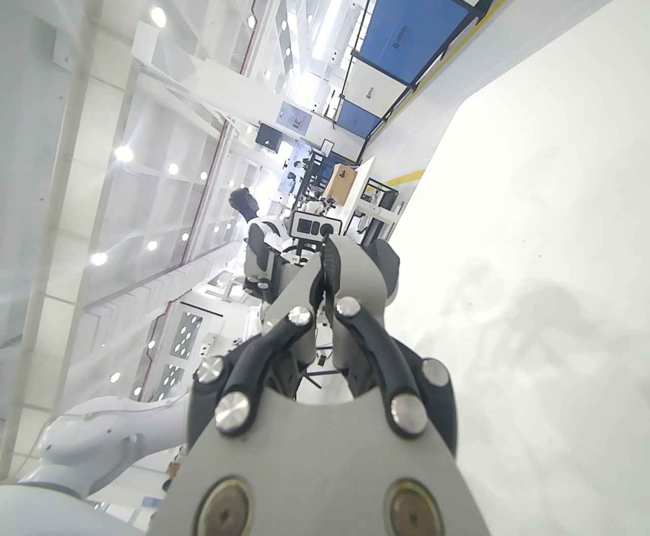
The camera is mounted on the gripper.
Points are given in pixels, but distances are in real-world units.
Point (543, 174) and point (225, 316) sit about 567 cm from each other.
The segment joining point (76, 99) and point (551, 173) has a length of 380 cm.
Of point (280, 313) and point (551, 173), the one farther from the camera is point (551, 173).
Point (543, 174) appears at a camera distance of 26 cm.
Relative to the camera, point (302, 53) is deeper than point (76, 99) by 277 cm.
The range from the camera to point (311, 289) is 10 cm.
